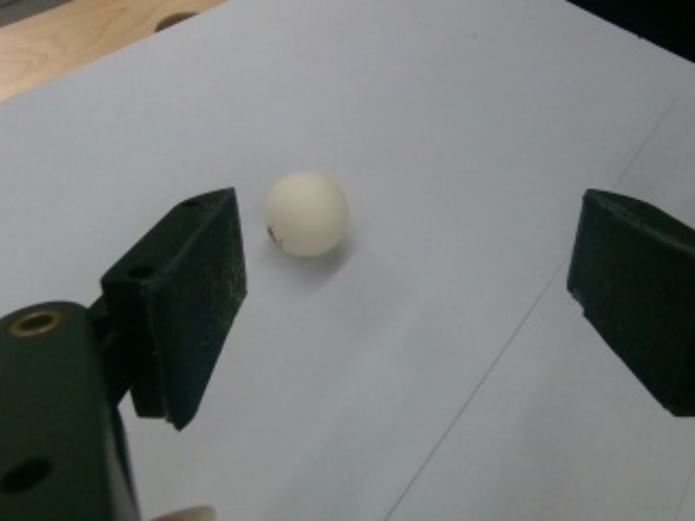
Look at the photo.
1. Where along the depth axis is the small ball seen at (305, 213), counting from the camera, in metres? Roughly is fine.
0.21
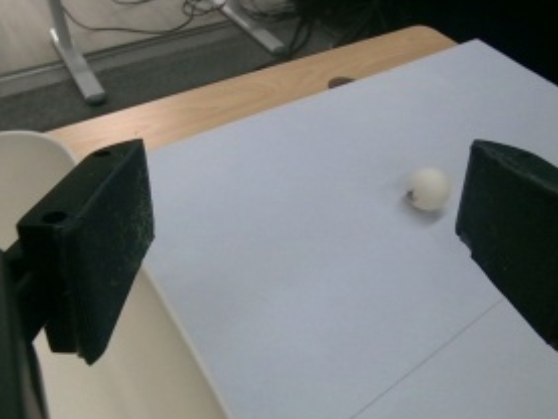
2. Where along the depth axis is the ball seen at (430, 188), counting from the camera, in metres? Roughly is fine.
0.39
